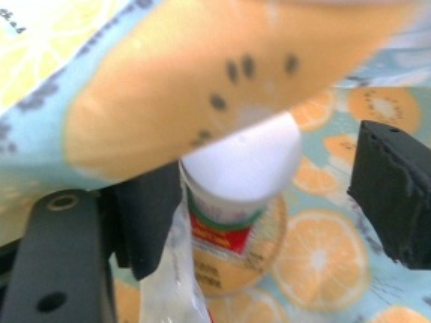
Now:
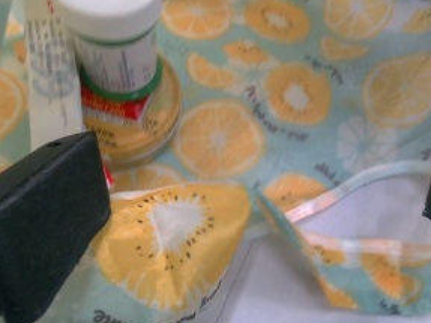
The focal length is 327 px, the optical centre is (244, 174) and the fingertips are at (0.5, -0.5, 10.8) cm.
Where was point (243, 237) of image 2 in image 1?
out of view
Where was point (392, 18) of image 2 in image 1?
out of view
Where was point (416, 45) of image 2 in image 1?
out of view
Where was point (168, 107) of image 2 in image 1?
[275, 237]
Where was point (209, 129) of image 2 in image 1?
[309, 248]
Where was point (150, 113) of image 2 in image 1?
[256, 245]
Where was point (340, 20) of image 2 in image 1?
out of view
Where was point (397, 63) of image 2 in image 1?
out of view
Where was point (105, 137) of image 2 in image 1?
[208, 274]
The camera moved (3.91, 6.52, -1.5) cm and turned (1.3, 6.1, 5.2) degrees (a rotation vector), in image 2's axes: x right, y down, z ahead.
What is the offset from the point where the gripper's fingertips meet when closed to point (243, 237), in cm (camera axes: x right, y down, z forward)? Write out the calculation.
Same point in image 1: out of view, so can't triangulate
Depth by eye ≈ 16.6 cm
Right of the camera = (x - centre x) × depth / focal length = (243 - 244) × 16.6 / 327 = -0.1 cm
Down from the camera = (y - centre y) × depth / focal length = (237 - 174) × 16.6 / 327 = 3.2 cm
Offset = (right, down, depth) - fingertips = (-0.1, 3.2, 16.6) - (0.5, -0.5, 10.8) = (-0.6, 3.7, 5.8) cm
Would the fingertips close on that exact spot? no
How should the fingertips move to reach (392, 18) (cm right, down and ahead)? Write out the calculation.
Same point in image 1: out of view, so can't triangulate
Depth by eye ≈ 21.6 cm
Right of the camera ≈ 9.9 cm
Down from the camera ≈ -10.4 cm
Offset = (right, down, depth) - fingertips = (9.9, -10.4, 21.6) - (0.5, -0.5, 10.8) = (9.4, -9.9, 10.8) cm
Would the fingertips close on that exact spot? no
